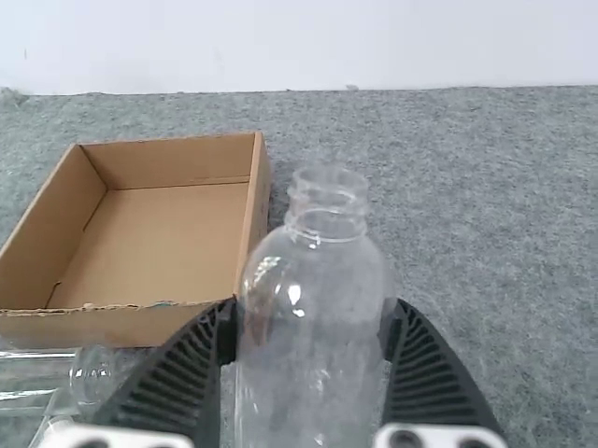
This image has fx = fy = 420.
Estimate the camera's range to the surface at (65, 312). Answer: It's about 23 cm away.
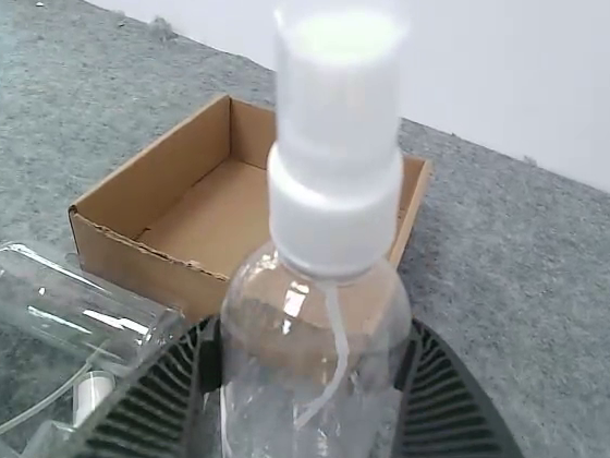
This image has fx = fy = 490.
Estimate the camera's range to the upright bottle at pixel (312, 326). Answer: It's about 10 cm away.
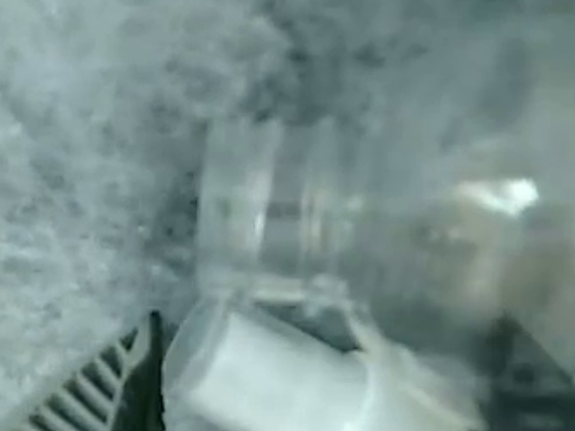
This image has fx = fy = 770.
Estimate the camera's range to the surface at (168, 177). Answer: It's about 11 cm away.
